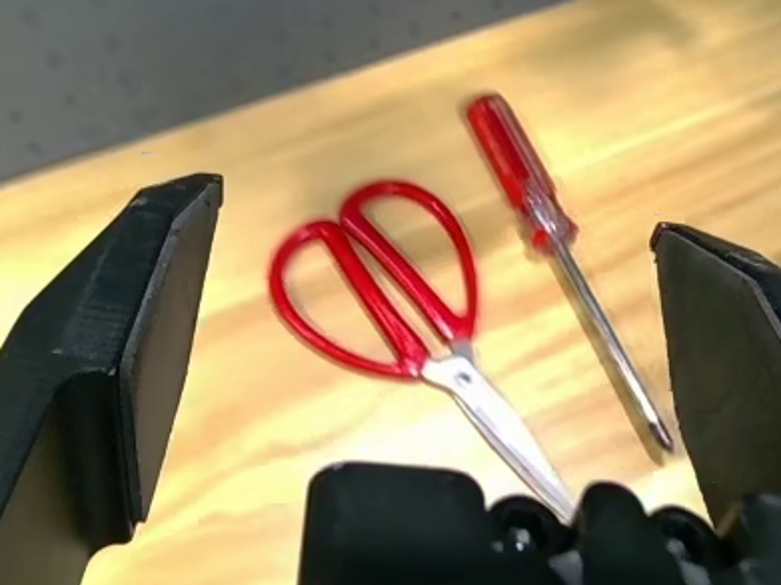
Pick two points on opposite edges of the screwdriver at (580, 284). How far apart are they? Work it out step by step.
Physical size: about 18.1 cm
Edges: (479, 96), (670, 451)
Size in the image = sqrt((670 - 479)^2 + (451 - 96)^2) = 403 px
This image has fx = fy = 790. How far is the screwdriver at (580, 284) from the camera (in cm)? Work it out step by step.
Depth = focal length * physical size / size in the image = 790 * 18.1 / 403 = 35.5 cm
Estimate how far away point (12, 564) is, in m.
0.068
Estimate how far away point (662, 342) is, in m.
0.326
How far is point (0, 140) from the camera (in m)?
0.331
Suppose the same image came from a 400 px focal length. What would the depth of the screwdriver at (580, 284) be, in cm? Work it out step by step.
Depth = focal length * physical size / size in the image = 400 * 18.1 / 403 = 18.0 cm
